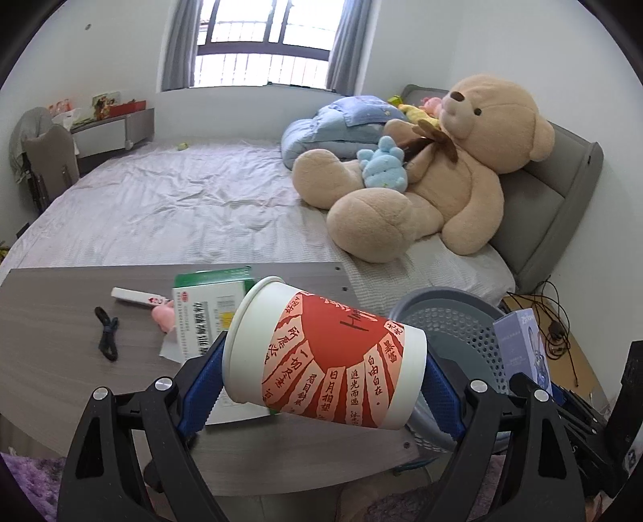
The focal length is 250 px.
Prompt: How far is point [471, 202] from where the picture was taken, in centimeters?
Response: 70.8

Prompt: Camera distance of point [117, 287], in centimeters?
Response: 27.3

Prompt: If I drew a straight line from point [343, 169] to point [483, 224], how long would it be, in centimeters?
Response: 49.8

